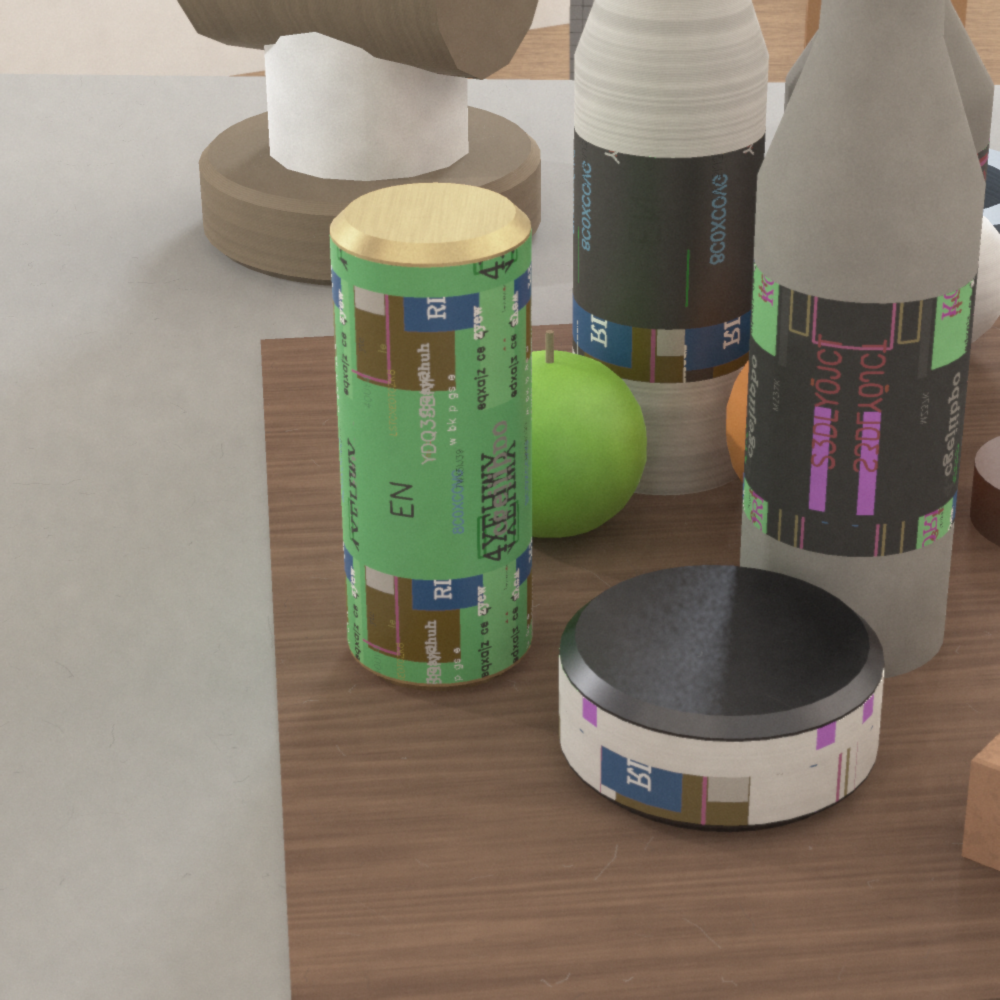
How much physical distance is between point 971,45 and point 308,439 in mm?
255

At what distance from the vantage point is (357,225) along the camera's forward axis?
23.79 inches

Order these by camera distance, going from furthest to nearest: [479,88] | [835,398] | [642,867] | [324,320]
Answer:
1. [479,88]
2. [324,320]
3. [835,398]
4. [642,867]

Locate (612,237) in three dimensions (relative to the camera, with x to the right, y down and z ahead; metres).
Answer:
(0.035, -0.082, 0.725)

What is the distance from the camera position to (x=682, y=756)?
0.581 meters

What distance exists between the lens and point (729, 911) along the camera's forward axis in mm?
565

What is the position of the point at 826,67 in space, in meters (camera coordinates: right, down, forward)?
(0.083, -0.110, 0.596)

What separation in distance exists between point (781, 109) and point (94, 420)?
0.437 meters

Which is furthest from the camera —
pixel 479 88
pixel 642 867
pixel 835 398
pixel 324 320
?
pixel 479 88

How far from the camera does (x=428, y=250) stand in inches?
23.32

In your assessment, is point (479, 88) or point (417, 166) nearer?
point (417, 166)

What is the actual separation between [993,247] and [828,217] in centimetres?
25.0

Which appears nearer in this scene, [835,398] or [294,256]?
[835,398]

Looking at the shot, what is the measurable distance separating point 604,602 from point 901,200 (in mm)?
132

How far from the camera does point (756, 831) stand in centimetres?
59.4

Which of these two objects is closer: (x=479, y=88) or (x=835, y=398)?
(x=835, y=398)

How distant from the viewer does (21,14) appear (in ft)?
12.619

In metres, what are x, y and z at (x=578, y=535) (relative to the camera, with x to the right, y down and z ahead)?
(0.025, 0.011, 0.735)

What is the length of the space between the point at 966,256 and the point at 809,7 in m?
3.519

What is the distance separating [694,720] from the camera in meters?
0.579

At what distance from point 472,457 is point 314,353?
255 millimetres

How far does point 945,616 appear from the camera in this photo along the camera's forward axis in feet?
2.217

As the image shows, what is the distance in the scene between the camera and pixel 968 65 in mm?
736
